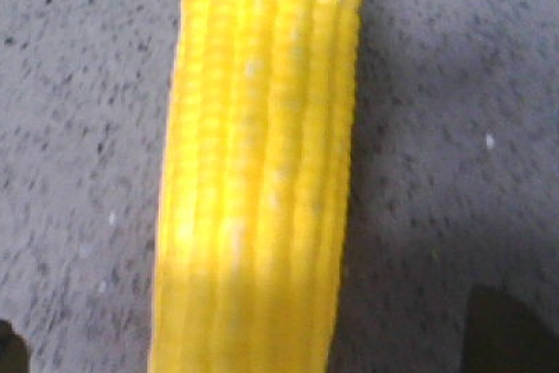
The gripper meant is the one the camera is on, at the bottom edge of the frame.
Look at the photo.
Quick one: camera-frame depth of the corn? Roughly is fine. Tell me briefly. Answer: It's about 16 cm away.
